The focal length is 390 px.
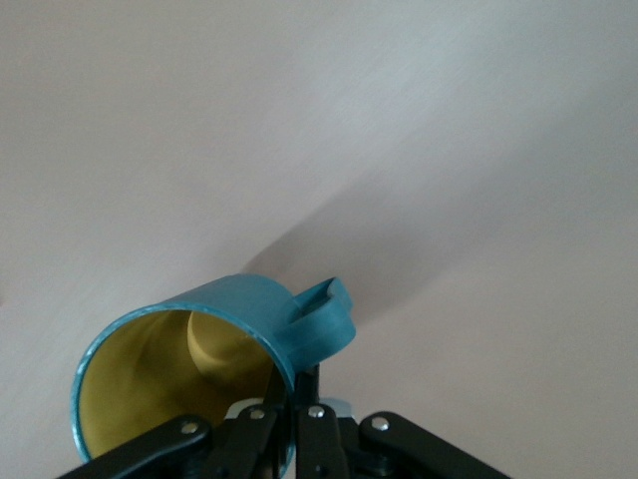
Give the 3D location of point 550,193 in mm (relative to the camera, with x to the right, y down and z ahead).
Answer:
(146, -31, 243)

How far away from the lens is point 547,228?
0.808ft

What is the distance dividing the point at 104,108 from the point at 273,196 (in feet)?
0.40

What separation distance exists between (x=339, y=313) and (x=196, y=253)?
0.441 feet

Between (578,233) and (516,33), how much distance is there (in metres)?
0.13

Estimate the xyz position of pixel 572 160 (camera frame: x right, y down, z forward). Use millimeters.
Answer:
(158, -51, 241)

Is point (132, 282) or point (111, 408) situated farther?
point (132, 282)

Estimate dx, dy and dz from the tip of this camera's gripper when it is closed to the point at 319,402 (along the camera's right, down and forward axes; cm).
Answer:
(1.0, -0.4, -3.2)

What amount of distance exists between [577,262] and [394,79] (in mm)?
167

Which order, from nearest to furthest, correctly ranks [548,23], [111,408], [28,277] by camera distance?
[111,408] < [548,23] < [28,277]

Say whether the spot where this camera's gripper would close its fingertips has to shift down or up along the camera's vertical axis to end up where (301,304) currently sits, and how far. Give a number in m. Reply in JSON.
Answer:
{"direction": "up", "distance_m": 0.026}

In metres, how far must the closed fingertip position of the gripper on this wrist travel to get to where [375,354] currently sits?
0.11

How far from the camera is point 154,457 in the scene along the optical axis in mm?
96

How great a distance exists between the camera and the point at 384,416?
0.363 feet

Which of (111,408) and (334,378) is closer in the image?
(111,408)

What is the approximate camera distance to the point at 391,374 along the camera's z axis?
0.26 meters

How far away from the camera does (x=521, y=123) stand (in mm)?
238

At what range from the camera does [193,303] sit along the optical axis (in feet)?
0.45

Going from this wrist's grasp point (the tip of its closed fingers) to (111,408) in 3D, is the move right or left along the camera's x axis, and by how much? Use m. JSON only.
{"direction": "left", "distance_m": 0.073}

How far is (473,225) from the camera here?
24.7 centimetres

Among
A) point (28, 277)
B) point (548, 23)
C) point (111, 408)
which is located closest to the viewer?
point (111, 408)

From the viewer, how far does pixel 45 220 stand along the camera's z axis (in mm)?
251

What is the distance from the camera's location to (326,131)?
241 millimetres

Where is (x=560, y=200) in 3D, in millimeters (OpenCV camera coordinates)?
(152, -26, 244)

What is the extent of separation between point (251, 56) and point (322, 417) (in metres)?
0.21

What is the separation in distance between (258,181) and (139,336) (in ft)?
0.39

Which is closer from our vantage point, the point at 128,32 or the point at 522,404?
the point at 128,32
